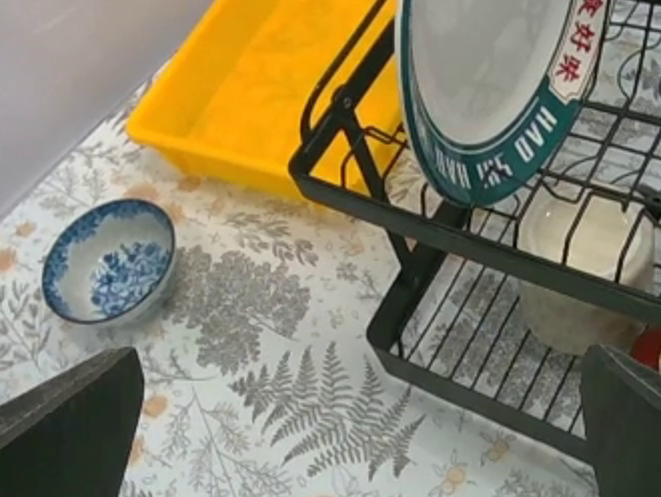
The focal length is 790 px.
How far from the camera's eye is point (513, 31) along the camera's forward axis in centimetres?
36.7

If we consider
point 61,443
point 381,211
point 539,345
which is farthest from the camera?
point 539,345

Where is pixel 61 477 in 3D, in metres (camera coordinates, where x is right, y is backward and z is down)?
(-0.038, -0.112, 0.032)

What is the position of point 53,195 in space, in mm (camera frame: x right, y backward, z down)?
(-275, -795, -52)

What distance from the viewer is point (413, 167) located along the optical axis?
681 mm

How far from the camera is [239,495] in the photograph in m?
0.57

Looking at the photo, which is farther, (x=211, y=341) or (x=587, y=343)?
(x=211, y=341)

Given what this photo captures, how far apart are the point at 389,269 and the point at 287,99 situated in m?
0.23

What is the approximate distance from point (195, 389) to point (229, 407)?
0.118 feet

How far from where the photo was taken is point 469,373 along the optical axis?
22.01 inches

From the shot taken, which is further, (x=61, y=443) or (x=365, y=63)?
(x=365, y=63)

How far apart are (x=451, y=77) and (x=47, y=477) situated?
26.7cm

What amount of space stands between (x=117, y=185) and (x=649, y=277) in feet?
1.68

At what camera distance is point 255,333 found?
63.8 centimetres

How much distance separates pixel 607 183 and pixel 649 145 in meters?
0.05

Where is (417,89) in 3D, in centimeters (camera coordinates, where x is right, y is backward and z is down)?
(3.3, -30.0, -6.0)

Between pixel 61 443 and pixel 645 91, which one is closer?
pixel 61 443

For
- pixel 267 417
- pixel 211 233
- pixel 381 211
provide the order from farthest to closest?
pixel 211 233
pixel 267 417
pixel 381 211

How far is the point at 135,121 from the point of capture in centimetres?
72.6

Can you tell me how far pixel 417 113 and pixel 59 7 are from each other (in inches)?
24.30

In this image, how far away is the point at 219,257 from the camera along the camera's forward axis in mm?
691

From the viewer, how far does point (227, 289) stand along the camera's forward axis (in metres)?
0.67

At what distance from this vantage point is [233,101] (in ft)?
2.60
